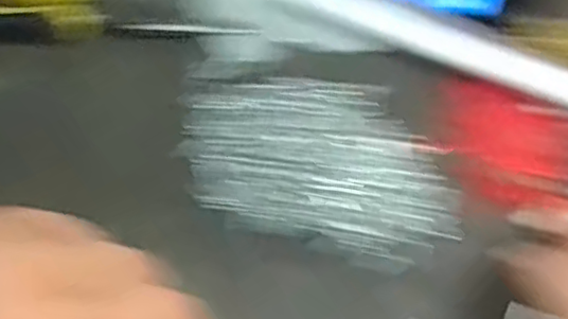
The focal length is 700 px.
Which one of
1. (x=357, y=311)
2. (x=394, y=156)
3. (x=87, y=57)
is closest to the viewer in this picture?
(x=357, y=311)

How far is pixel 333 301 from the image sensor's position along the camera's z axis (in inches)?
13.15

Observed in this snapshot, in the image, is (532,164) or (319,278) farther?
(532,164)

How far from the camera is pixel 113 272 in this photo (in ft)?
0.656

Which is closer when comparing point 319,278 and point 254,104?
point 319,278

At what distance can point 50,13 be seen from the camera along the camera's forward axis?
1.276 feet

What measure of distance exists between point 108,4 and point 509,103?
23.7 cm

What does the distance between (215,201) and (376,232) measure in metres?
0.082

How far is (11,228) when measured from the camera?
0.194 m

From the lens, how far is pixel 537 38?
1.442ft

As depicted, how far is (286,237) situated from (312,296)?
1.28 inches

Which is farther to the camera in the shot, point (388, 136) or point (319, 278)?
point (388, 136)

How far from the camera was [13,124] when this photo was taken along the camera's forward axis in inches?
17.10

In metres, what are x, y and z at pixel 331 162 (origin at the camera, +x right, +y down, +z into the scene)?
(0.024, 0.002, 0.365)

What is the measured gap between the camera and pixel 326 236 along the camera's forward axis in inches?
13.77

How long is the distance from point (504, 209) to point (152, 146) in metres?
0.185

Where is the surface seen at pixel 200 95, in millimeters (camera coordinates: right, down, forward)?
(-47, -36, 390)

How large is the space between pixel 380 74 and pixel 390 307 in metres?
0.138

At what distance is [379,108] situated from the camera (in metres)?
0.384

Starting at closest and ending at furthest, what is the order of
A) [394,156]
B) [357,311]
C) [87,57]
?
[357,311] → [394,156] → [87,57]

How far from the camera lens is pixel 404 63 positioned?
410 mm

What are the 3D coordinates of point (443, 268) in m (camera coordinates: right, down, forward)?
(0.077, 0.053, 0.340)

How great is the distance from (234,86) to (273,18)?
0.050 metres
